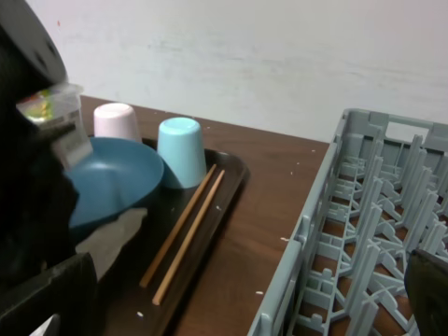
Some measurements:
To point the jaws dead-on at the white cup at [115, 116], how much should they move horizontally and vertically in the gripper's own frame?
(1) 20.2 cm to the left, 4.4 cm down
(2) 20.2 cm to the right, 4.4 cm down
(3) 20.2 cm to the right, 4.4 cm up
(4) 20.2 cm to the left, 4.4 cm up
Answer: (1) 20.2 cm to the left, 4.4 cm down
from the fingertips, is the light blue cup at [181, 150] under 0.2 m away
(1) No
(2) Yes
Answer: (1) No
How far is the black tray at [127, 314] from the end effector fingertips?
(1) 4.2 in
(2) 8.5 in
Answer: (2) 8.5 in
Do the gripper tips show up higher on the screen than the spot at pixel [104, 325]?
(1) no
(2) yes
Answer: (2) yes
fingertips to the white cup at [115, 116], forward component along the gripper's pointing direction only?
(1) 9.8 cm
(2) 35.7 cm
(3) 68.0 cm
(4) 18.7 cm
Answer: (2) 35.7 cm
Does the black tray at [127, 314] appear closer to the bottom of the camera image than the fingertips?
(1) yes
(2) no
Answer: (1) yes
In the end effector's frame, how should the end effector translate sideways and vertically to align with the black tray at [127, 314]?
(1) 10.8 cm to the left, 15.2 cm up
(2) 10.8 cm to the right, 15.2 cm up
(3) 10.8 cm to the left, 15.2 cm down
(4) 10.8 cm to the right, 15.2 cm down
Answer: (3) 10.8 cm to the left, 15.2 cm down
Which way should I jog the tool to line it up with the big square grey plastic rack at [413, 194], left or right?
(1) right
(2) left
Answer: (1) right
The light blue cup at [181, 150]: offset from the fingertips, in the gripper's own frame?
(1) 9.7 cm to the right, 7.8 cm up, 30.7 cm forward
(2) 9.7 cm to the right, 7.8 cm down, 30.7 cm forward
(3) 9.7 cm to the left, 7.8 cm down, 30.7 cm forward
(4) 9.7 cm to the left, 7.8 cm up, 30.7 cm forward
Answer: (3) 9.7 cm to the left, 7.8 cm down, 30.7 cm forward
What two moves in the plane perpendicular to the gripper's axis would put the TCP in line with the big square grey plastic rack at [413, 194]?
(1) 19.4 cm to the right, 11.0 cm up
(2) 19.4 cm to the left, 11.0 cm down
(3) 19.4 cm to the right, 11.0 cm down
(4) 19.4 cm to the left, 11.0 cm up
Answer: (3) 19.4 cm to the right, 11.0 cm down
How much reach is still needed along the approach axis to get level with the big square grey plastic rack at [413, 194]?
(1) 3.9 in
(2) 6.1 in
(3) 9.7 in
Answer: (3) 9.7 in
